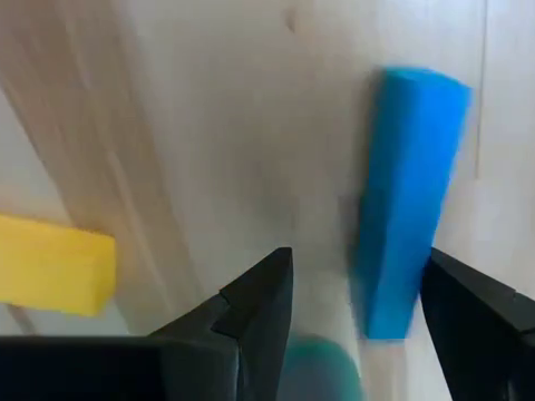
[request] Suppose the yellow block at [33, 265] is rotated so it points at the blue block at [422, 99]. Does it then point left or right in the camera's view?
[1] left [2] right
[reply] [2]
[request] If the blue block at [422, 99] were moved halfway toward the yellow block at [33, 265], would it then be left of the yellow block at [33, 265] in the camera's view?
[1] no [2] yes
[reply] [1]
